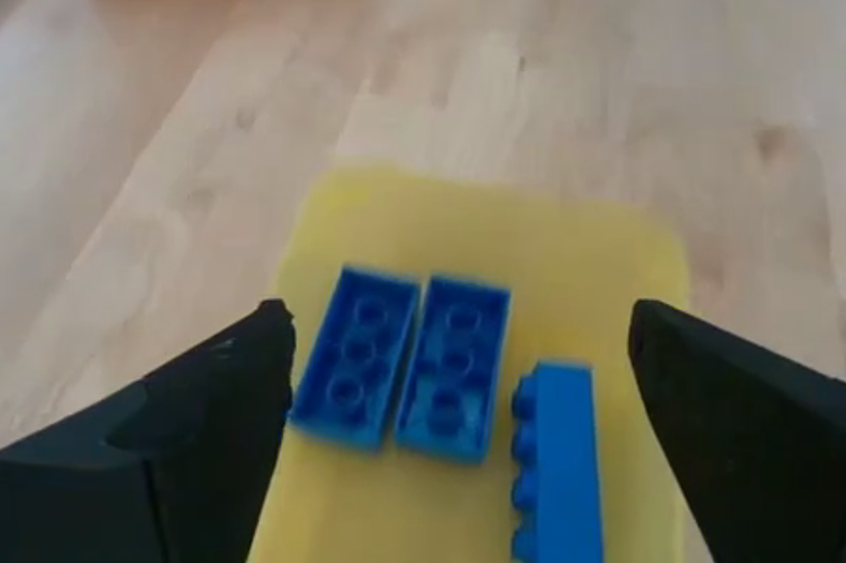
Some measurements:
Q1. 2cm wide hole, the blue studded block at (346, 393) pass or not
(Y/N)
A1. N

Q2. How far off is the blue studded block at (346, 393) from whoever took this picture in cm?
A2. around 21cm

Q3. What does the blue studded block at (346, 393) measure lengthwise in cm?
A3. around 6cm

